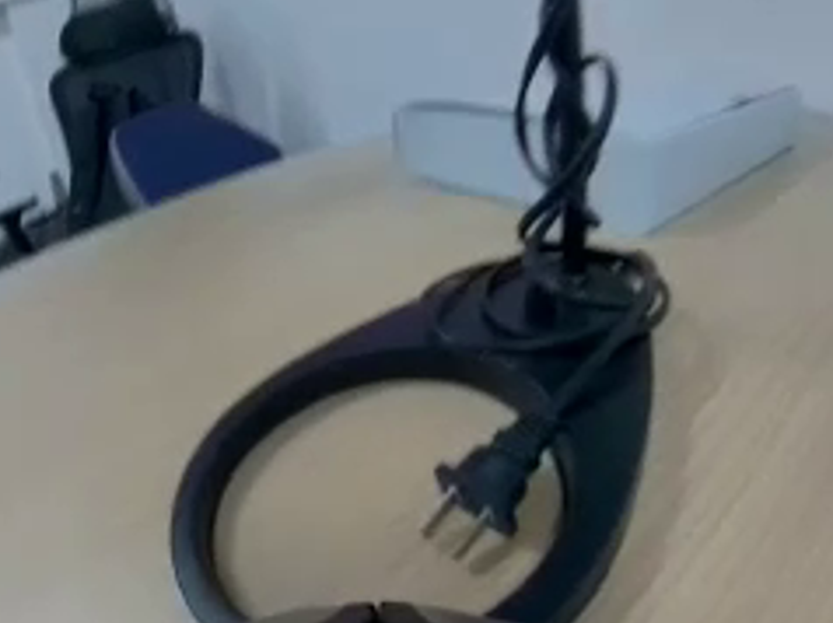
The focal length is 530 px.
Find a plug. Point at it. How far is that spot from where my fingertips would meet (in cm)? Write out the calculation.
Where the fingertips would meet: pixel (356, 602), depth ≈ 10.7 cm
Plug: pixel (491, 477), depth ≈ 15.0 cm
Forward = object depth − fingertip depth = 15.0 − 10.7 = 4.3 cm
Right of the fingertips ≈ 3.7 cm
Down from the fingertips ≈ -1.7 cm
Straight-line distance = √(forward² + right² + down²) = √(4.3² + 3.7² + (-1.7)²) = 5.9 cm
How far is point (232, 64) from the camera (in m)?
1.89
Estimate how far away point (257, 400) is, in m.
0.20
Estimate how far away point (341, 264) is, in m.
0.34
